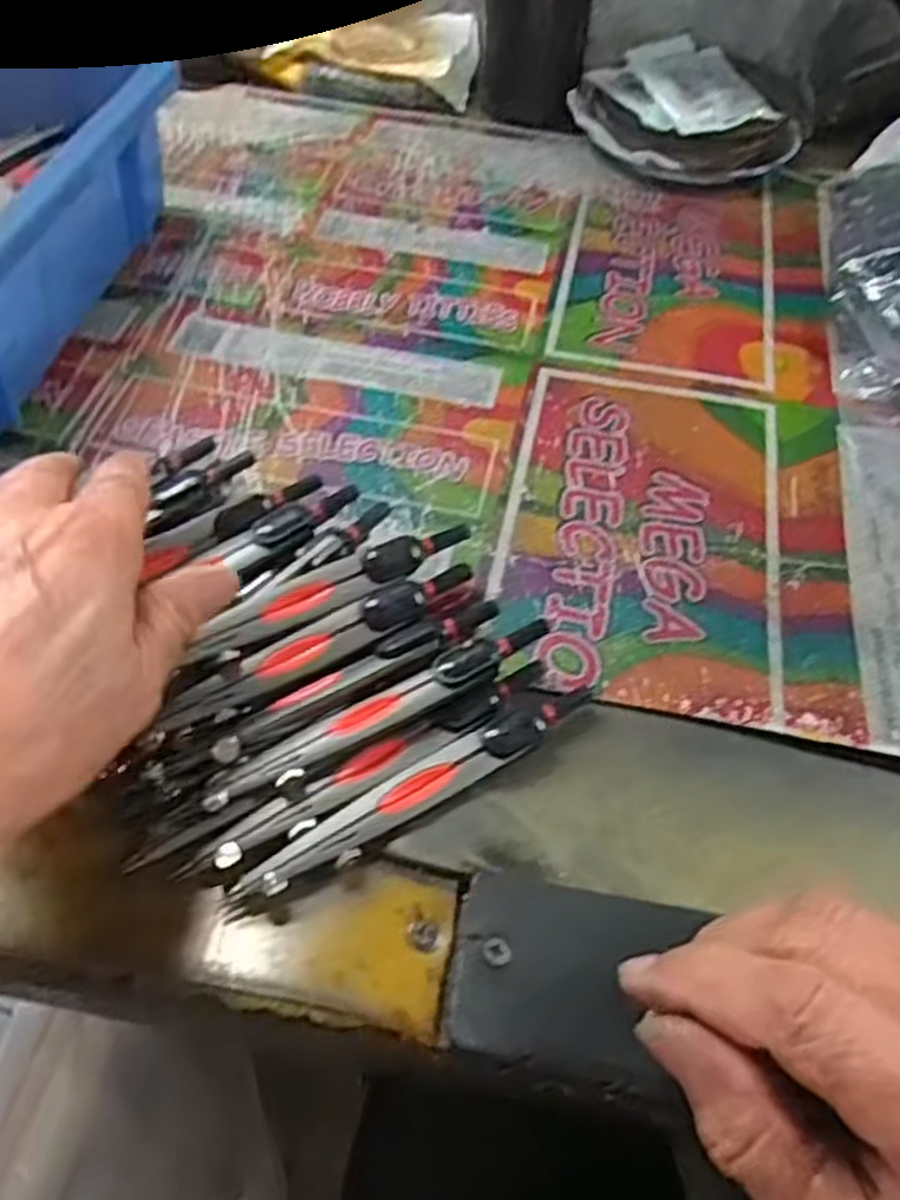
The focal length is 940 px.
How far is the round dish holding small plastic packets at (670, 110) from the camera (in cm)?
57.0
